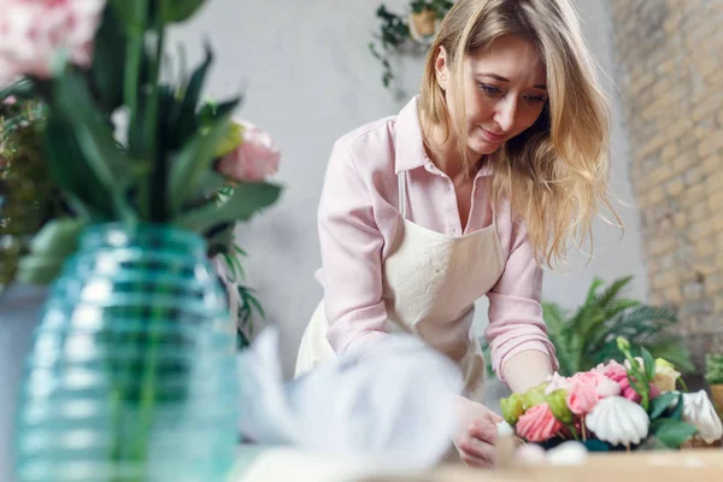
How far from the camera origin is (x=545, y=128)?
1.69m

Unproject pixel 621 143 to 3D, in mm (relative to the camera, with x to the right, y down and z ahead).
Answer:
(1646, -615, 4566)

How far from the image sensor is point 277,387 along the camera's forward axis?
0.53 m

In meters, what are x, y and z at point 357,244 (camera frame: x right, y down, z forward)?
(-0.01, 0.01, 1.50)

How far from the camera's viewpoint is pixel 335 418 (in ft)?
1.67

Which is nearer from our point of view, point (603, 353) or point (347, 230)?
point (347, 230)

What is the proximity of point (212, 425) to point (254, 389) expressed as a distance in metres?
0.07

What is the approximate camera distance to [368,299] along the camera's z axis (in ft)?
4.79

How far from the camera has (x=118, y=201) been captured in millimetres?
495

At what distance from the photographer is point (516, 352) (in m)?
1.56

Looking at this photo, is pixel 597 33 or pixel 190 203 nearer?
pixel 190 203

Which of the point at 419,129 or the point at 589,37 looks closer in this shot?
the point at 419,129

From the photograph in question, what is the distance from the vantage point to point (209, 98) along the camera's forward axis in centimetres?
76

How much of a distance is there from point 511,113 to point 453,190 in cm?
25

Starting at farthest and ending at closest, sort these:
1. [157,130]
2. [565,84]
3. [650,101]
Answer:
[650,101], [565,84], [157,130]

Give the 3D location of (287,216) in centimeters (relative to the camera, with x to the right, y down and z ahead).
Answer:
(-42, -14, 405)

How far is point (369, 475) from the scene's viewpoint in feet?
1.37

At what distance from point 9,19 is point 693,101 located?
4130 millimetres

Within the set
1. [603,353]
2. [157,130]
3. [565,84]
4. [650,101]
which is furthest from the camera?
[650,101]

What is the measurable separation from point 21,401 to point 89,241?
0.12 metres

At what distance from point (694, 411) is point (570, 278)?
131 inches

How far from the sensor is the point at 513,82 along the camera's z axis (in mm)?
1487

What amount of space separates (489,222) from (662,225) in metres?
2.91
